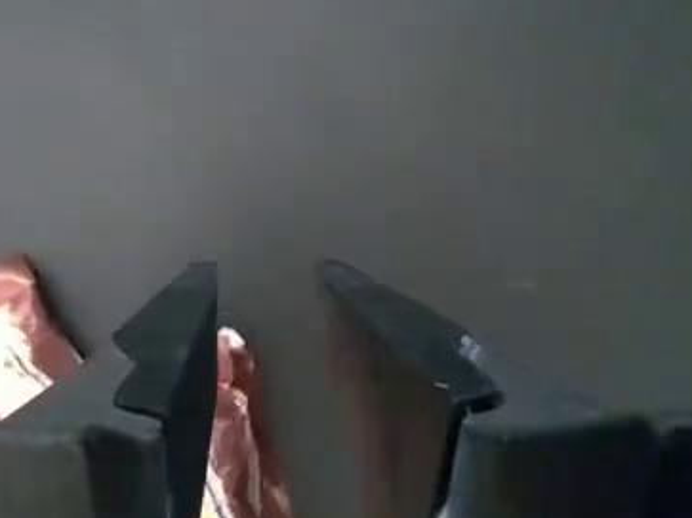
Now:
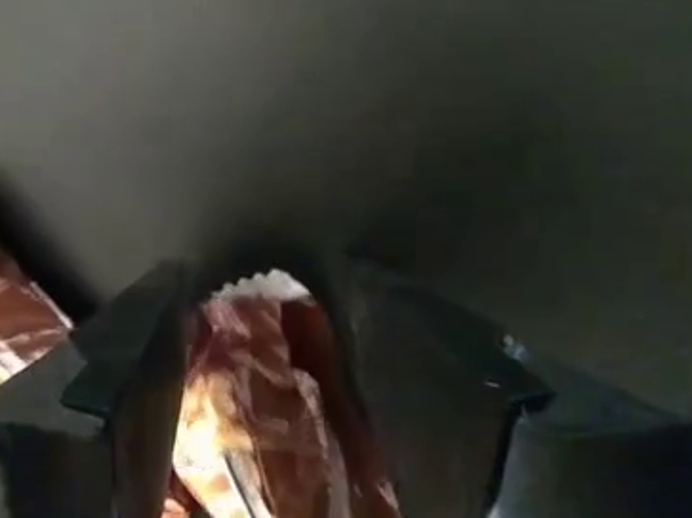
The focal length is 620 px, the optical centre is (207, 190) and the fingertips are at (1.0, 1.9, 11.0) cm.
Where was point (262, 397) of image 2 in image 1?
[229, 426]
